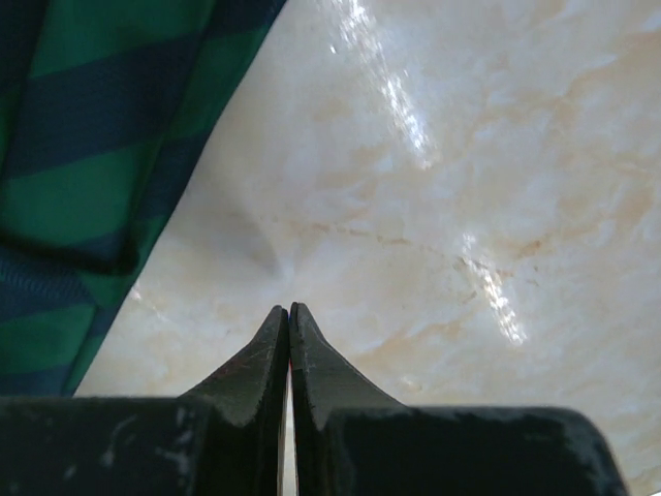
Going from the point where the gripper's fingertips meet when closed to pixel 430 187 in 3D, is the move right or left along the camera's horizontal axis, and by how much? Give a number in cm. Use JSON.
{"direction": "right", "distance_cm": 4.7}

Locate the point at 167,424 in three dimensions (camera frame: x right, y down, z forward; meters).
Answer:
(-0.012, 0.013, 0.031)

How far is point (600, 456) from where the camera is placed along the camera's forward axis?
32 mm

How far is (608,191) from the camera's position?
0.169 metres

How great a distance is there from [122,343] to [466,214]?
0.139 meters

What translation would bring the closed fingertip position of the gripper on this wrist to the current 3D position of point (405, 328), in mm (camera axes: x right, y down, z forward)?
(45, 12, 43)

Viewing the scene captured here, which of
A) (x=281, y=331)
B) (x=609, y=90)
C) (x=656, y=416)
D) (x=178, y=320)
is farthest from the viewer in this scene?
(x=656, y=416)

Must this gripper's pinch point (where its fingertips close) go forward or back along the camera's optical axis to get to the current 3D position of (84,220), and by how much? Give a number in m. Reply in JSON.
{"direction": "back", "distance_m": 0.025}

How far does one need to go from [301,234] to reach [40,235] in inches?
3.16

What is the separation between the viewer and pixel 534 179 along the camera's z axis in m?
0.160

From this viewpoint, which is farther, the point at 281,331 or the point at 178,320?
the point at 178,320

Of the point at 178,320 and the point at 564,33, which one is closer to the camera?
the point at 564,33

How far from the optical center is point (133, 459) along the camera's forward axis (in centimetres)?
3.0

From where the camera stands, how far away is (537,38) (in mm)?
133

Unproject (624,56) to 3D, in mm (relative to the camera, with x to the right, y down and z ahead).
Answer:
(90, -59, 141)

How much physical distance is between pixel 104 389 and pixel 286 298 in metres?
0.088

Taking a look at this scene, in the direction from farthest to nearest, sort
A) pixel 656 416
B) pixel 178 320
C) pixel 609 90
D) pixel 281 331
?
1. pixel 656 416
2. pixel 178 320
3. pixel 609 90
4. pixel 281 331

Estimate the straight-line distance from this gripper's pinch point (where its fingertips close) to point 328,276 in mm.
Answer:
26

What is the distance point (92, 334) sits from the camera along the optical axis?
0.507 feet

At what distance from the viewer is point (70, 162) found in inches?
4.50

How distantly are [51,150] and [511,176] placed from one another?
5.64 inches

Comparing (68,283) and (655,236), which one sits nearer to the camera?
(68,283)

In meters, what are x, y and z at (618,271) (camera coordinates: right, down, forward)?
(0.120, 0.010, 0.194)

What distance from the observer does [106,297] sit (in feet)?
0.447

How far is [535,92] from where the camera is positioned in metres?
0.143

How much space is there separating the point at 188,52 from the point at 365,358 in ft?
0.461

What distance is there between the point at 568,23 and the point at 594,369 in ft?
0.565
